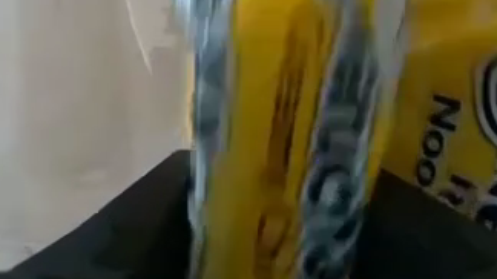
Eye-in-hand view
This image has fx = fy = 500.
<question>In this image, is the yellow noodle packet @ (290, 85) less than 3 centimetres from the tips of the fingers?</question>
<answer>No.</answer>
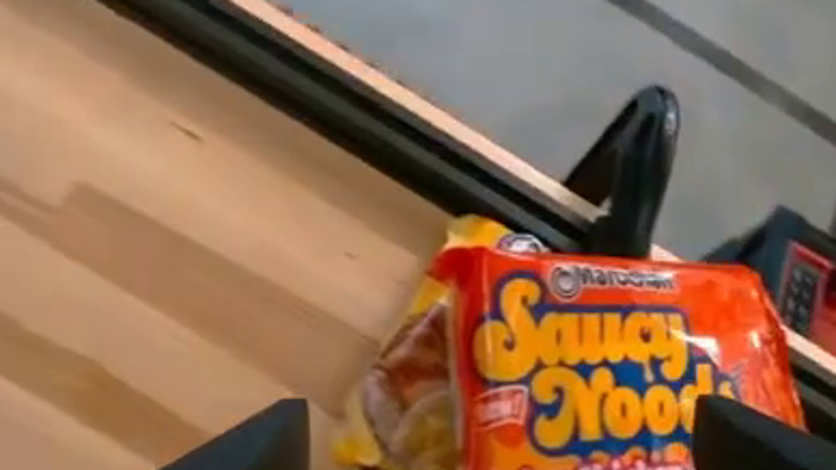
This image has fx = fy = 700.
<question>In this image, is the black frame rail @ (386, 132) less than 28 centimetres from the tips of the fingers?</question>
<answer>Yes.</answer>
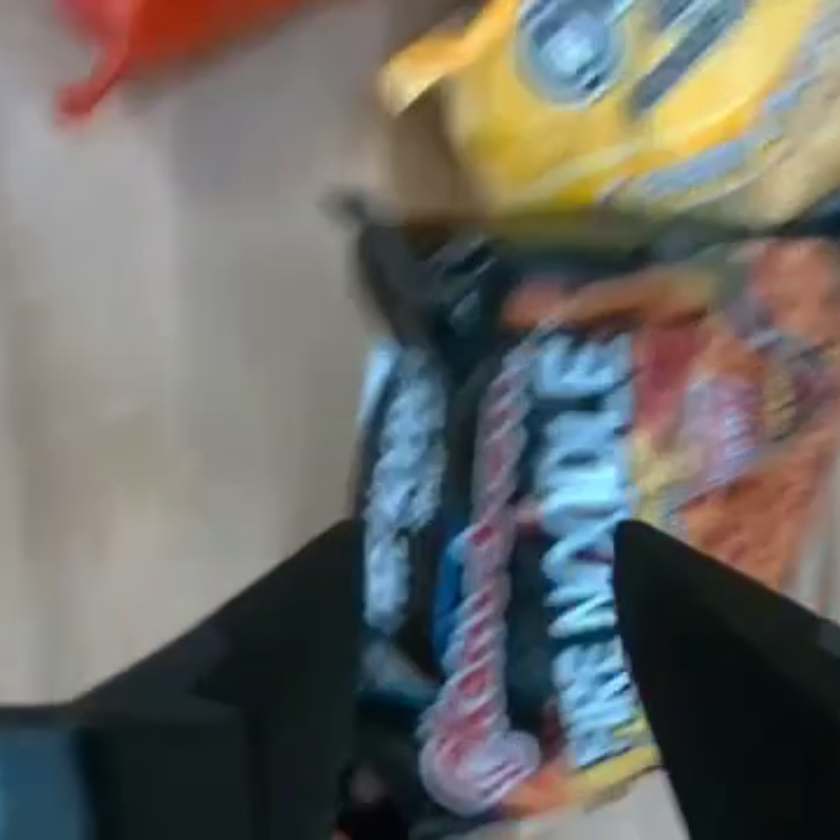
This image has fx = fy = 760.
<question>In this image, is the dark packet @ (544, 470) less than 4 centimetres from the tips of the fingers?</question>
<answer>Yes.</answer>
